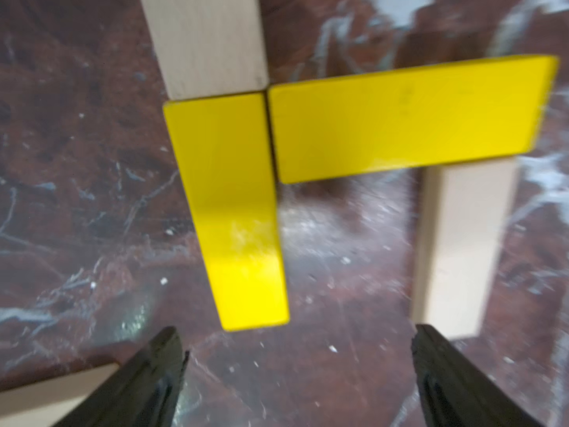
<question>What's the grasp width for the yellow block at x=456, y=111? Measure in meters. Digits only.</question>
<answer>0.031</answer>
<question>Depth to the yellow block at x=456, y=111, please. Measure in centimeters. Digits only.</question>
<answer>8.6</answer>
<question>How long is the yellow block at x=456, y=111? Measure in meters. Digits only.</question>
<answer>0.091</answer>
